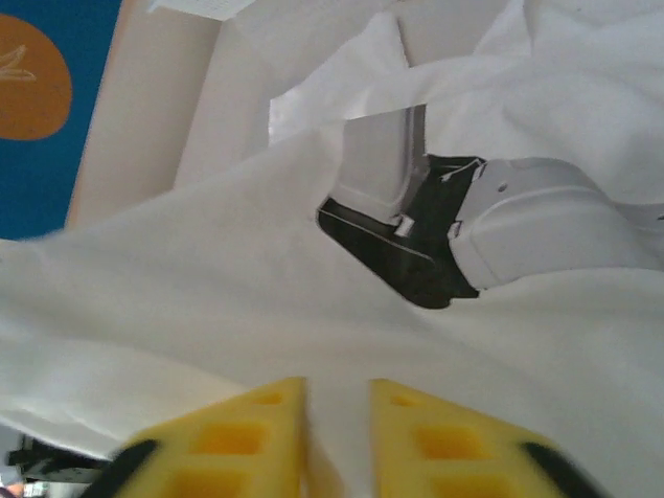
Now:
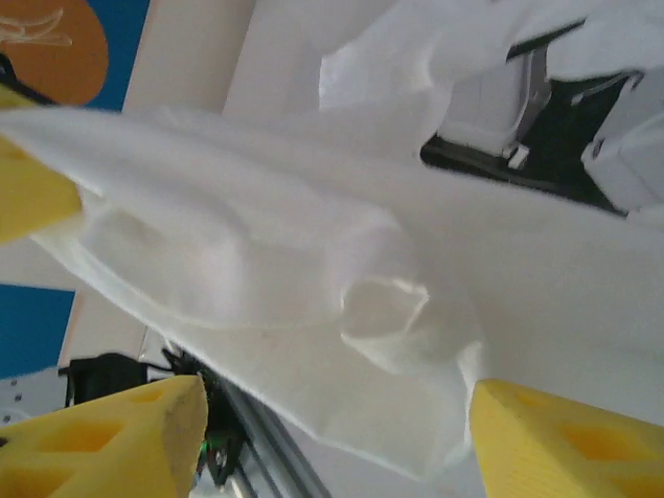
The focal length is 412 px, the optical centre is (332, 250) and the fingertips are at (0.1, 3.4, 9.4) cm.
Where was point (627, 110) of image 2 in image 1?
[477, 195]
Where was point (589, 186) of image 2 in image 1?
[452, 264]
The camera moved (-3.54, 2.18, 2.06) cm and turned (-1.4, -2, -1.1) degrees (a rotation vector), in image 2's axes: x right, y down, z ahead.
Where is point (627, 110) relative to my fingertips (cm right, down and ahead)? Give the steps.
In image 1: (477, 195)
Lens distortion: small
Without the rotation = (477, 195) rotated by (1.4, 2, 1.1) degrees = (495, 187)
Disparity in x = 495 - 627 = -132 px
Pixels from centre = 495 - 332 = 163 px
Depth = (focal length * move right - pixels from centre * move ahead) / disparity = (412 * (-3.54) - 163 * 2.06) / (-132) = (-1458.48 - 335.78) / (-132) = -1794.26 / (-132) = 13.6 cm
Right of the camera ≈ 9.9 cm
Down from the camera ≈ -4.7 cm
From the fingertips = (right, down, depth) - fingertips = (9.9, -4.7, 13.6) - (0.1, 3.4, 9.4) = (9.8, -8.1, 4.2) cm
If I closed now, would that point be between the fingertips? no
